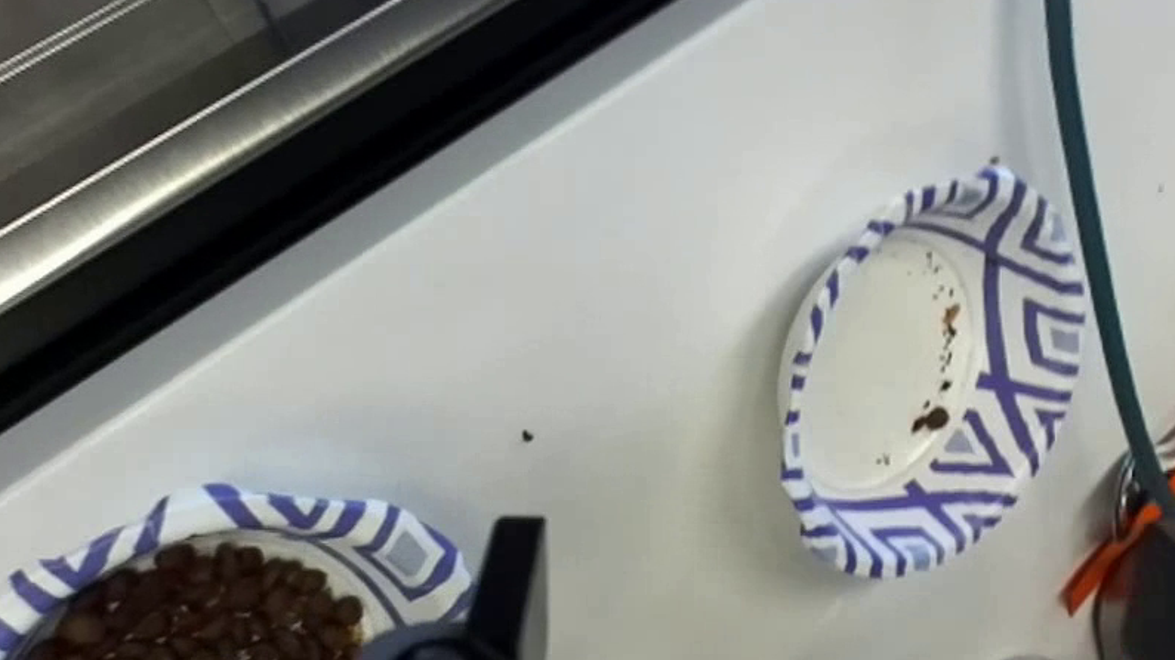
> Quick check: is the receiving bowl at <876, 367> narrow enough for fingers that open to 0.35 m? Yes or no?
Yes.
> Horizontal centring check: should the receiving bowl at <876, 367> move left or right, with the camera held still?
left
